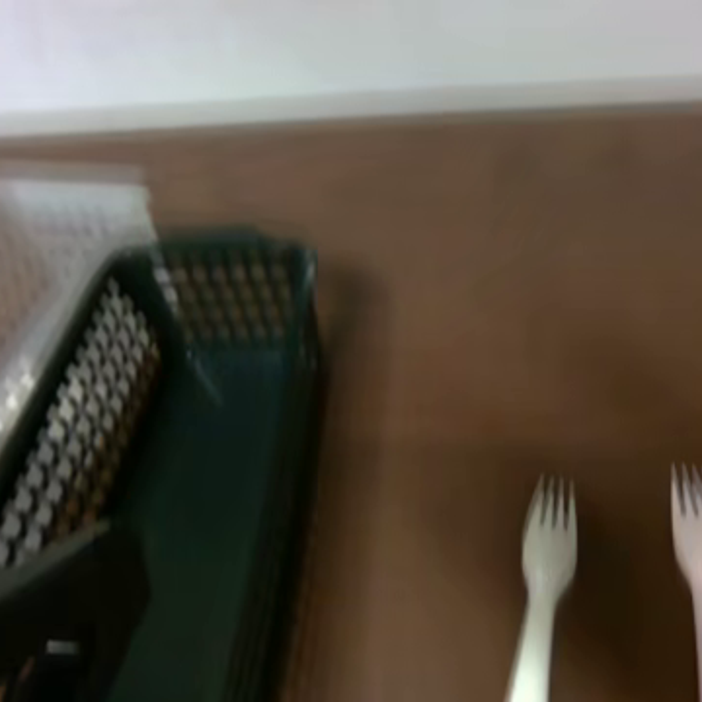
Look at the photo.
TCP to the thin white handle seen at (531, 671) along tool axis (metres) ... 0.126
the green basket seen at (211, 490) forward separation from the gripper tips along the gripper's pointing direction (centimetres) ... 21.9
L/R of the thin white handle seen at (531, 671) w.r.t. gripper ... right
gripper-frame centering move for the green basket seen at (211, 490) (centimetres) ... left: 12.9 / down: 15.0
